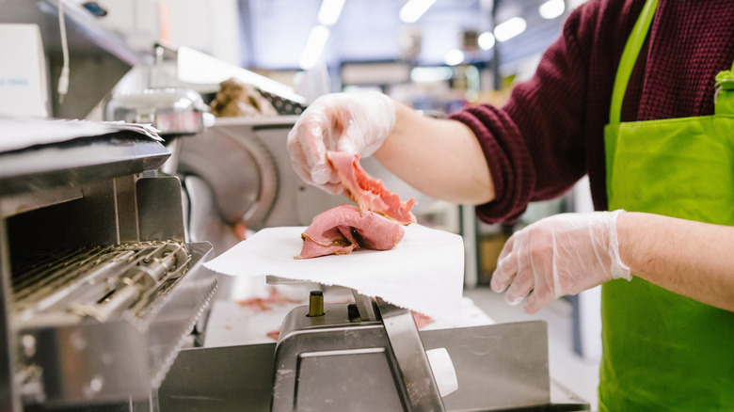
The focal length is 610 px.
Determine the distance from point (162, 118) to the pink meat slice at (348, 232). Roughly is fine.
Answer:
378 millimeters
Determine the distance from the white deli paper at (362, 269) to the transparent plastic glove at (559, 258). Roughly is fine.
Answer:
295 millimeters
Determine the distance from point (569, 236) to point (657, 343). Roughly is fine.
Answer:
212 millimeters
Determine whether the transparent plastic glove at (559, 258) is positioned farther from the camera than the white deli paper. True or false?
Answer:
true
Estimate how far from the lens point (569, 236) is. Roughly is fine.
Answer:
792 millimeters
